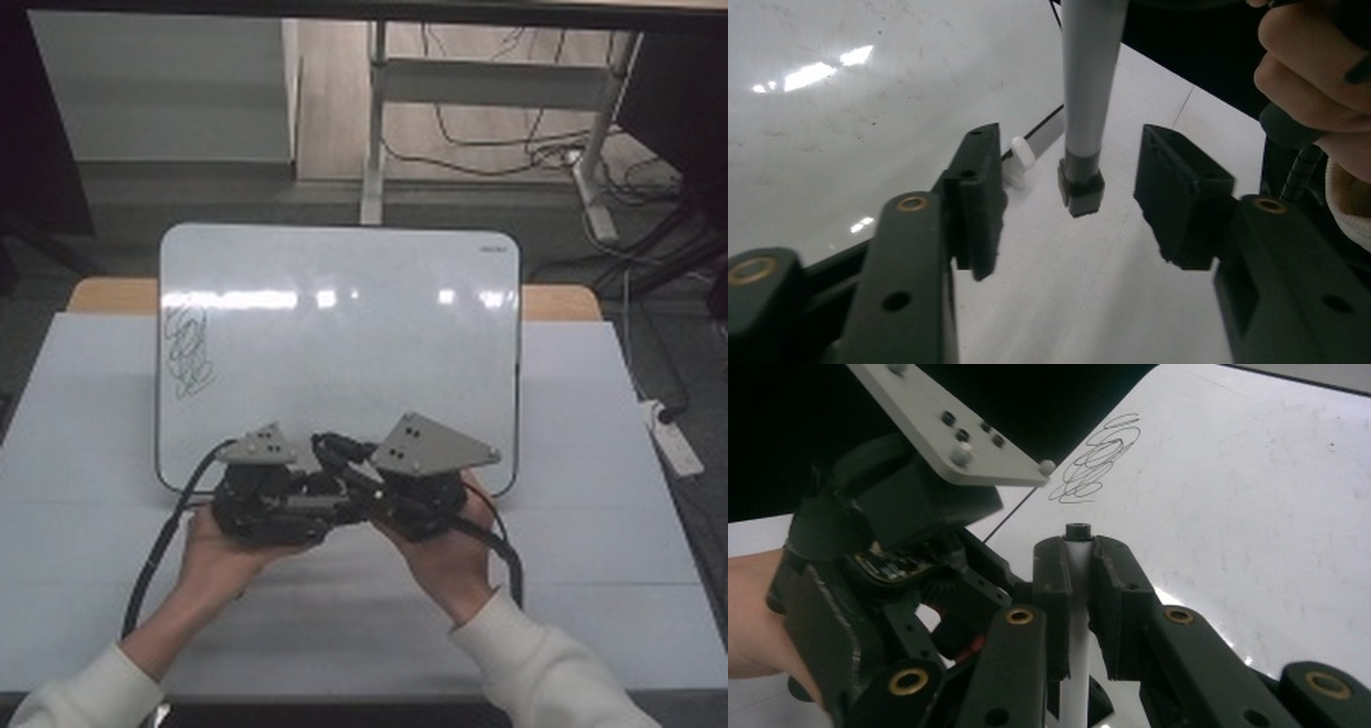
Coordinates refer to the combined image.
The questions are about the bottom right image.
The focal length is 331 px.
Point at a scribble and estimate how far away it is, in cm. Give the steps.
Location: (1100, 458)
Edge pixels: (1064, 503), (1132, 413)
Apparent size = sqrt((1132 - 1064)^2 + (503 - 413)^2) = 113 px
True size: about 11.1 cm
Distance from the camera = focal length * true size / apparent size = 331 * 11.1 / 113 = 32.5 cm
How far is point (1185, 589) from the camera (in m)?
0.223
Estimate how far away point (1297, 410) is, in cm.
24.4
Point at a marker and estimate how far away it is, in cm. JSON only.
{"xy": [1074, 533], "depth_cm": 11.3}
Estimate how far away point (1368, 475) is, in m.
0.204
